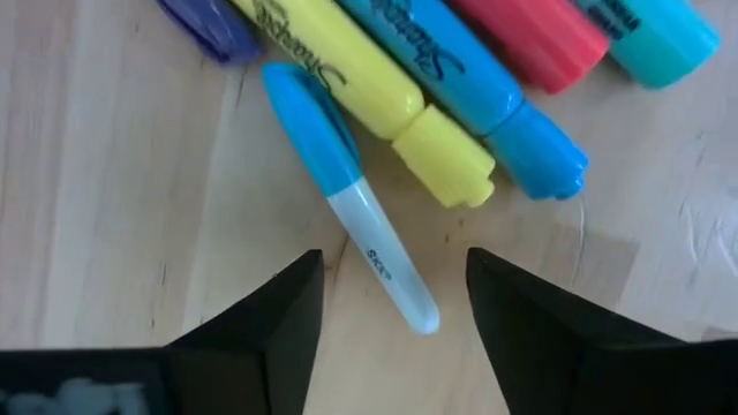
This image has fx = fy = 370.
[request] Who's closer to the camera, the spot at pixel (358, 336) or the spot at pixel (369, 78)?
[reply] The spot at pixel (369, 78), I think.
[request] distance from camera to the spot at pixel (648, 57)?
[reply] I'd say 9.3 centimetres.
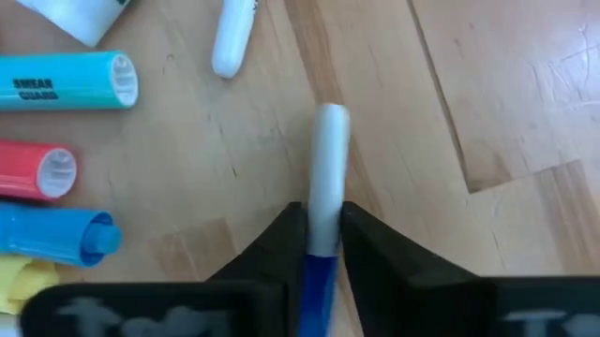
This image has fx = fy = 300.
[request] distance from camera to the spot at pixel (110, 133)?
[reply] I'd say 10.4 centimetres.
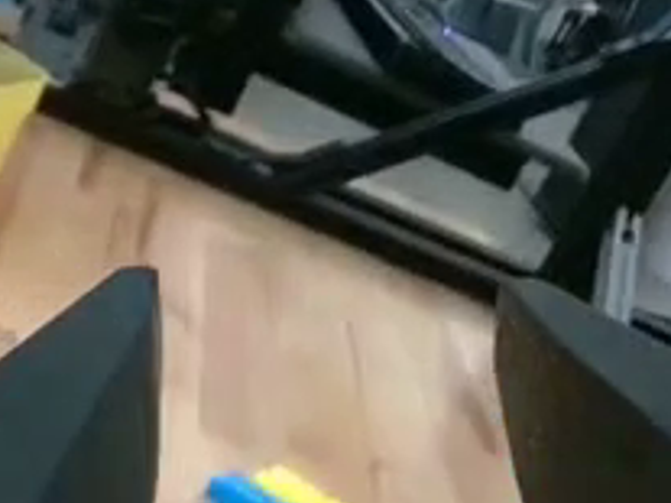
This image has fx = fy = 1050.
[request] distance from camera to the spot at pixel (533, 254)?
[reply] I'd say 85.4 centimetres.
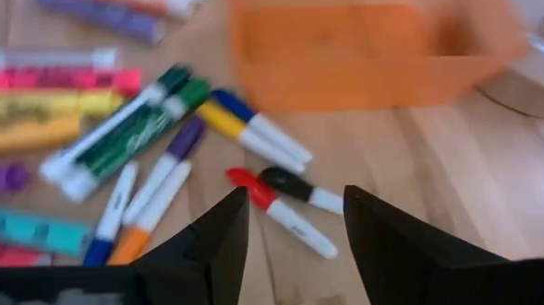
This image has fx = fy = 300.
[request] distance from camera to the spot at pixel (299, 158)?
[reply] I'd say 21.4 centimetres.
